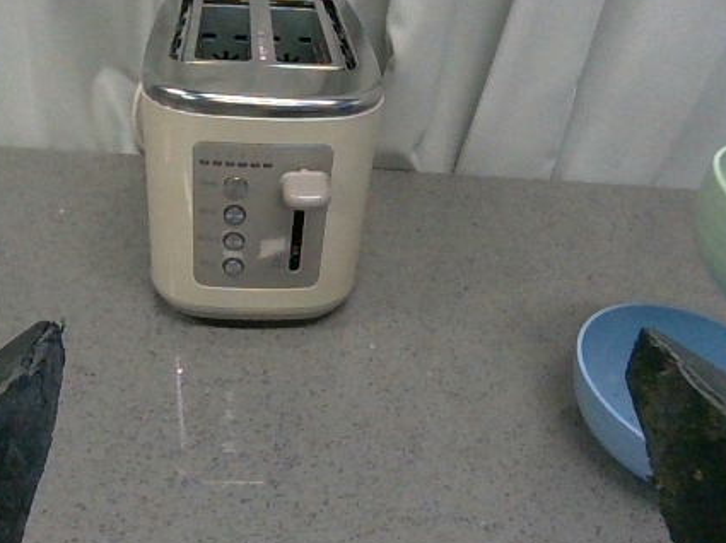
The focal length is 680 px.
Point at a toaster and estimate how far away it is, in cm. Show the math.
Pixel: (260, 96)
Opposite edges: (146, 150), (373, 150)
Span in pixels = 373 - 146 = 227 px
Physical span ≈ 14.1 cm
Distance = focal length × physical span / span in pixels = 680 × 14.1 / 227 = 42.2 cm
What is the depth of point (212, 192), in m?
0.419
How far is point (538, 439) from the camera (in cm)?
42.7
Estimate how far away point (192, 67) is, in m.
0.416
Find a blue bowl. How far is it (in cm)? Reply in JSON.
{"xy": [608, 335], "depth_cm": 44.9}
